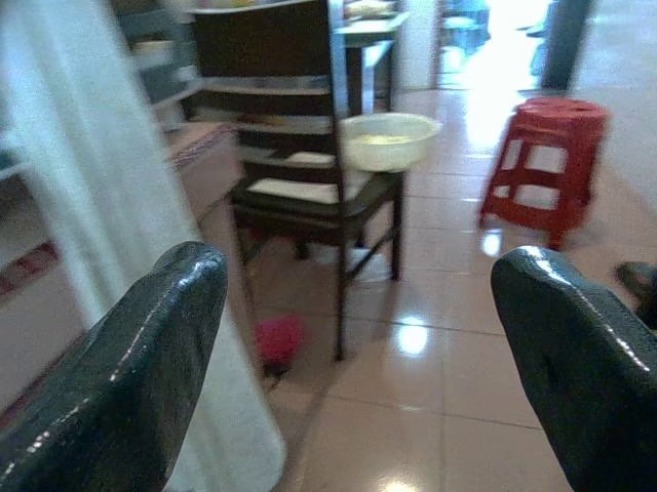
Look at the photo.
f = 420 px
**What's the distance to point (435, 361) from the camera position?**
I'd estimate 1.093 m.

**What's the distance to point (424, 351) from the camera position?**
I'd estimate 1.125 m.

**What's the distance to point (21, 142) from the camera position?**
I'd estimate 0.294 m.

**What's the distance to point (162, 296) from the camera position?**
I'd estimate 0.070 m.

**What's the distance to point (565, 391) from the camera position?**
I'd estimate 0.072 m.

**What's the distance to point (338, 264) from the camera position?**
I'd estimate 0.955 m.

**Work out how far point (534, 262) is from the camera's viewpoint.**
The depth is 0.090 m.

